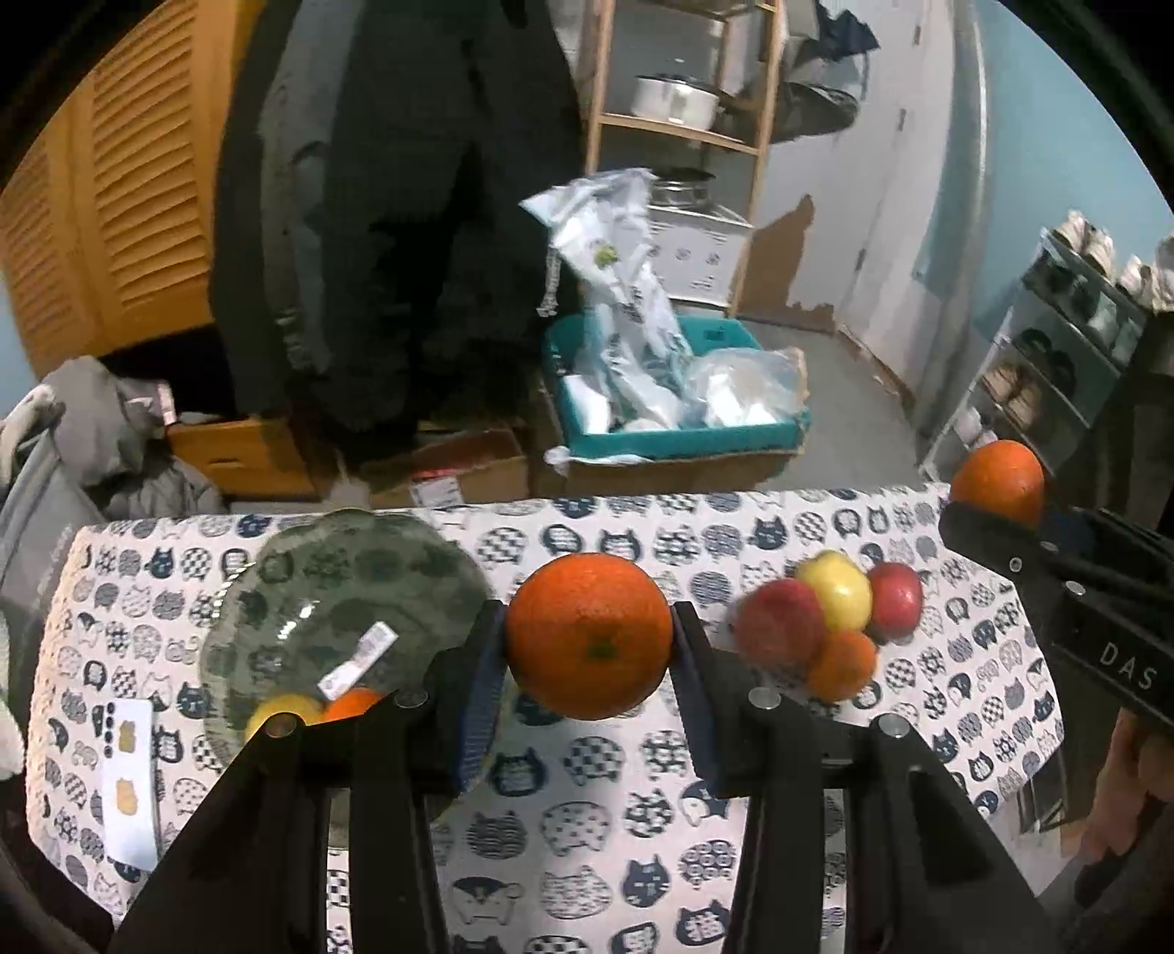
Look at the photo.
Hauling the small orange @ [588, 624] over to the yellow fruit @ [837, 581], which side of the small orange @ [588, 624] is the leading side, left or right?
Answer:
Right
When the yellow fruit @ [837, 581] is spotted before the small orange @ [588, 624] during a straight side-to-side glance across the photo, toward which side, left or right, is the glance moving?
Answer:
Left
If a function returns true when its first argument is nearer the camera, does `check(the yellow fruit @ [837, 581], the small orange @ [588, 624])` return true?
Answer:
No
